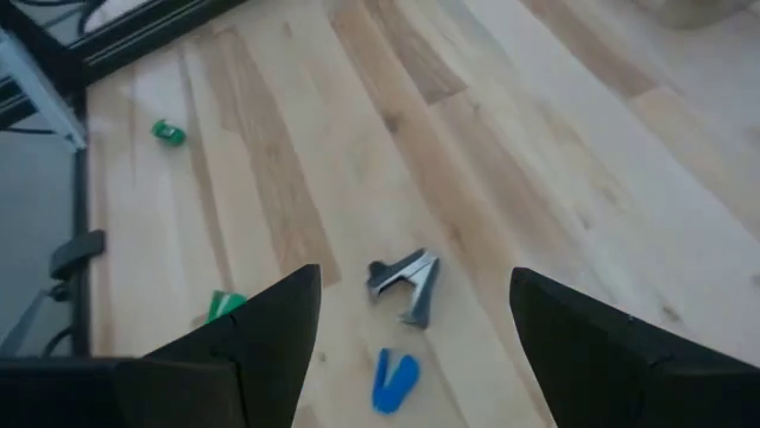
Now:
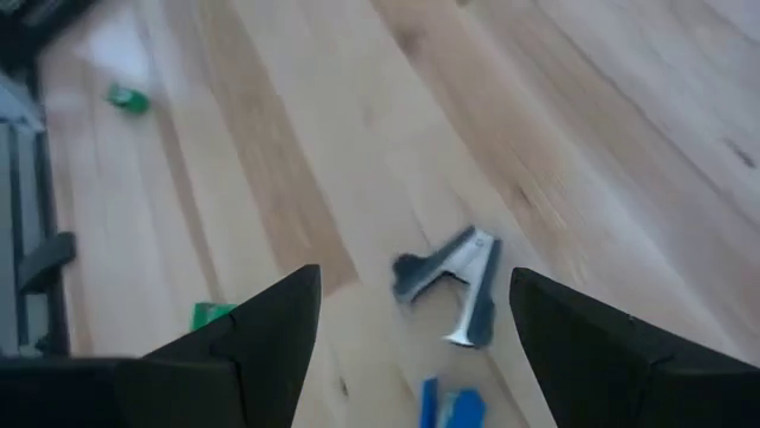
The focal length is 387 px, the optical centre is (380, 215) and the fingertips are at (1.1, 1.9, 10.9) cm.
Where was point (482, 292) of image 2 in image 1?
[424, 292]
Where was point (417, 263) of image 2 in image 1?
[383, 268]
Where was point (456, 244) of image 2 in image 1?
[410, 258]
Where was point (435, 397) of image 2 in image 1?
[386, 361]
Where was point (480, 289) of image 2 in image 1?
[423, 290]
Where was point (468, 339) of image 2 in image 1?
[412, 324]
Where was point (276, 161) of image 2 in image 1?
[287, 196]
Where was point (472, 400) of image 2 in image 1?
[410, 362]
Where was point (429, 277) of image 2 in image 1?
[391, 278]
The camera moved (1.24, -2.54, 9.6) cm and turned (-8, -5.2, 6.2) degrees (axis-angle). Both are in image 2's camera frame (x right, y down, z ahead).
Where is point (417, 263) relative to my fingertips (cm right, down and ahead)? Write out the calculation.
Same point in image 1: (383, 268)
Lens distortion: small
With the camera's turn undone = (383, 268) rotated by (8, 5.2, -6.2) degrees = (421, 211)
Shift in y = 211 - 263 = -52 px
Pixels from centre = 211 - 215 = -4 px
Depth = (focal length * move down - pixels from centre * move ahead) / shift = (387 * (-2.54) - (-4) * 9.6) / (-52) = (-982.98 - (-38.4)) / (-52) = -944.58 / (-52) = 18.2 cm
Right of the camera = (x - centre x) * depth / focal length = (417 - 380) * 18.2 / 387 = 1.7 cm
Down from the camera = (y - centre y) * depth / focal length = (263 - 215) * 18.2 / 387 = 2.3 cm
From the fingertips = (right, down, depth) - fingertips = (1.7, 2.3, 18.2) - (1.1, 1.9, 10.9) = (0.6, 0.4, 7.3) cm
Would the fingertips close on that exact spot? no
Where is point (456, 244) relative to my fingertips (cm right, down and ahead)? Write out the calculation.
Same point in image 1: (410, 258)
Lens distortion: small
With the camera's turn undone = (410, 258) rotated by (8, 5.2, -6.2) degrees = (447, 199)
Shift in y = 199 - 244 = -45 px
Pixels from centre = 199 - 215 = -16 px
Depth = (focal length * move down - pixels from centre * move ahead) / shift = (387 * (-2.54) - (-16) * 9.6) / (-45) = (-982.98 - (-153.6)) / (-45) = -829.38 / (-45) = 18.4 cm
Right of the camera = (x - centre x) * depth / focal length = (456 - 380) * 18.4 / 387 = 3.6 cm
Down from the camera = (y - centre y) * depth / focal length = (244 - 215) * 18.4 / 387 = 1.4 cm
From the fingertips = (right, down, depth) - fingertips = (3.6, 1.4, 18.4) - (1.1, 1.9, 10.9) = (2.5, -0.5, 7.5) cm
Would the fingertips close on that exact spot? no
